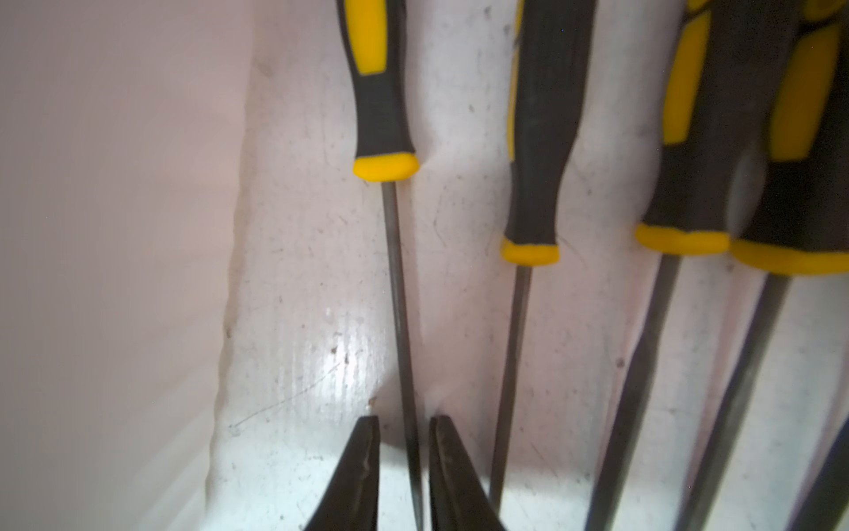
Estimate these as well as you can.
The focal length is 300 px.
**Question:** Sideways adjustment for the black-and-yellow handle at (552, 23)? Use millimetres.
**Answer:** 28 millimetres to the right

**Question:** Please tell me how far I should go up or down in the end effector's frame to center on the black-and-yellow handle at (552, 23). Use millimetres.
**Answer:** 102 millimetres up

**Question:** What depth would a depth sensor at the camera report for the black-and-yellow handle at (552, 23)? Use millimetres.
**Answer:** 61 millimetres

